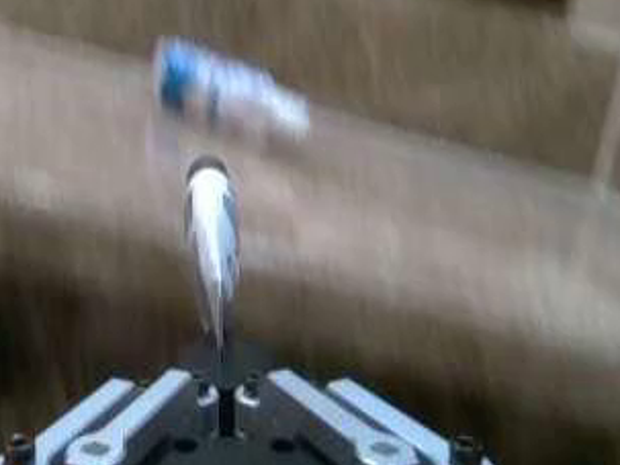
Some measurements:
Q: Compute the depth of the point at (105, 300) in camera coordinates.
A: Approximately 351 mm
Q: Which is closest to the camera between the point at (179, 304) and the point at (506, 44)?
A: The point at (179, 304)
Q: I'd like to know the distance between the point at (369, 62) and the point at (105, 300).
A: Approximately 440 mm
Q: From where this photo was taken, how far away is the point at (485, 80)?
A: Approximately 746 mm
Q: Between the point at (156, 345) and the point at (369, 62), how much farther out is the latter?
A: Approximately 361 mm
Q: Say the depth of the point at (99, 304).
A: Approximately 351 mm
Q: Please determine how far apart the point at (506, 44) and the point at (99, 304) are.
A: Approximately 538 mm
